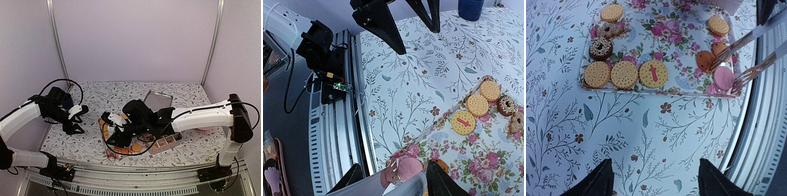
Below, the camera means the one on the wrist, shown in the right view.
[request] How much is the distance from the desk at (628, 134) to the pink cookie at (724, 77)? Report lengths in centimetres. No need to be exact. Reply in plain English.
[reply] In the real scene, the desk at (628, 134) and the pink cookie at (724, 77) are separated by 20 cm, point to point.
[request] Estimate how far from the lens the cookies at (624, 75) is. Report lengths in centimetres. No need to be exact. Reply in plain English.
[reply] The depth of the cookies at (624, 75) is 22 cm.
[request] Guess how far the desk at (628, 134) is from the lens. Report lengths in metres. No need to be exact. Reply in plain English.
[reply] The distance from the camera to the desk at (628, 134) is 0.22 m.
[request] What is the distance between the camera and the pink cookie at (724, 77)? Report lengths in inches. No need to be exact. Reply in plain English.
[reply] Relative to the camera, the pink cookie at (724, 77) sits at a depth of 9 in.
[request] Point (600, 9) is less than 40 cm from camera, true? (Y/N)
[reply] Y
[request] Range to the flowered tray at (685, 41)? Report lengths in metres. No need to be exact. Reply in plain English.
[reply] The depth of the flowered tray at (685, 41) is 0.25 m.
